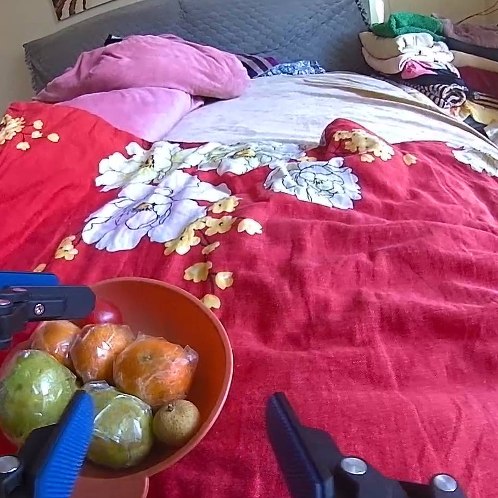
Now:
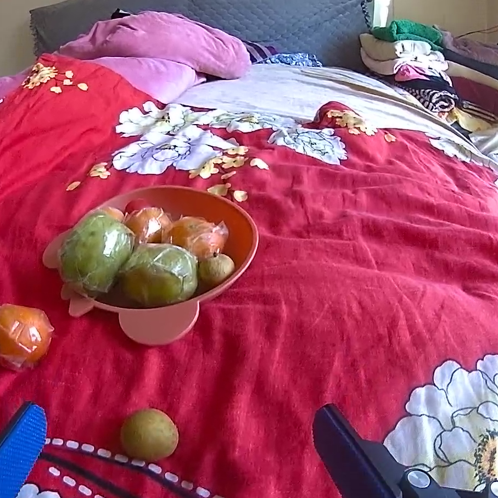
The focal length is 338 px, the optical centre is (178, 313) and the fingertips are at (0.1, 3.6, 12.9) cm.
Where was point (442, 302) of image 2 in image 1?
[479, 441]
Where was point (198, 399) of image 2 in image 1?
out of view
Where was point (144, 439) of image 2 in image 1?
out of view
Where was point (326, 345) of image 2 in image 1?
out of view
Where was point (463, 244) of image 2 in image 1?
out of view
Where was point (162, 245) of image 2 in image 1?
[108, 390]
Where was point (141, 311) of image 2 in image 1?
[85, 480]
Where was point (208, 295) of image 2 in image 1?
[162, 466]
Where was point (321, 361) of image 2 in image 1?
out of view
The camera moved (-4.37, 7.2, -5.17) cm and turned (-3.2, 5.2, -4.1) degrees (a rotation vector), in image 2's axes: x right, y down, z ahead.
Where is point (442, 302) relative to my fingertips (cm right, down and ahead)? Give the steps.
Same point in image 1: (479, 441)
Lens distortion: too large to triangulate
Depth: about 17.2 cm
Right of the camera: about 17.4 cm
Down from the camera: about -0.7 cm
Offset = (right, down, depth) - fingertips = (17.4, -0.7, 17.2) - (0.1, 3.6, 12.9) = (17.3, -4.3, 4.3) cm
If I closed now, would that point be between the fingertips? no
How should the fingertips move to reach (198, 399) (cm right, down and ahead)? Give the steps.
Same point in image 1: out of view, so can't triangulate
Depth: about 17.0 cm
Right of the camera = (x - centre x) * depth / focal length = (198 - 178) * 17.0 / 338 = 1.0 cm
Down from the camera = (y - centre y) * depth / focal length = (399 - 313) * 17.0 / 338 = 4.3 cm
Offset = (right, down, depth) - fingertips = (1.0, 4.3, 17.0) - (0.1, 3.6, 12.9) = (0.9, 0.7, 4.1) cm
If I closed now, would that point be between the fingertips? no
